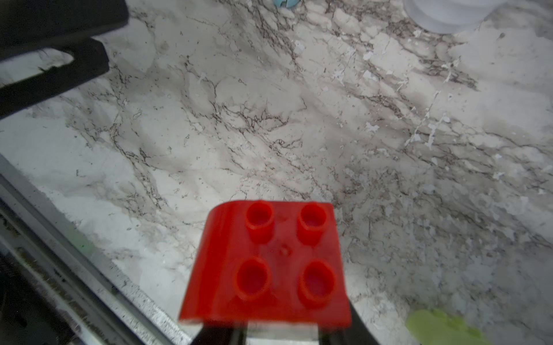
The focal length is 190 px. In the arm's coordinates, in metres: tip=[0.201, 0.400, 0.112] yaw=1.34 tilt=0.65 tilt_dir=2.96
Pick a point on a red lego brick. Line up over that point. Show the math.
Red lego brick: pixel (266, 266)
Spot straight below the gripper: (279, 281)
Error right in the picture ≈ -0.002 m
Error up in the picture ≈ 0.017 m
Picture right, in the arm's axes = (cos(yaw), sin(yaw)) = (cos(1.34), sin(1.34)) = (0.229, 0.973)
Picture up, in the arm's axes = (-sin(yaw), cos(yaw)) = (-0.973, 0.229)
Move = error right * picture right + error up * picture up = -0.002 * (0.229, 0.973) + 0.017 * (-0.973, 0.229) = (-0.017, 0.002) m
New position = tip + move = (0.201, 0.400) + (-0.017, 0.002) = (0.184, 0.402) m
Length of the move = sqrt((-0.017)^2 + 0.002^2) = 0.017 m
Lined up before the move (within 0.02 m)? 0.017 < 0.02, so yes
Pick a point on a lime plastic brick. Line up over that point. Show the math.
Lime plastic brick: pixel (442, 327)
Spot straight below the gripper: (279, 281)
Error right in the picture ≈ 0.131 m
Error up in the picture ≈ -0.054 m
Picture right, in the arm's axes = (cos(yaw), sin(yaw)) = (cos(1.34), sin(1.34)) = (0.229, 0.973)
Picture up, in the arm's axes = (-sin(yaw), cos(yaw)) = (-0.973, 0.229)
Move = error right * picture right + error up * picture up = 0.131 * (0.229, 0.973) + (-0.054) * (-0.973, 0.229) = (0.083, 0.115) m
New position = tip + move = (0.201, 0.400) + (0.083, 0.115) = (0.284, 0.515) m
Length of the move = sqrt(0.083^2 + 0.115^2) = 0.142 m
Lined up before the move (within 0.02 m)? 0.142 >= 0.02, so no
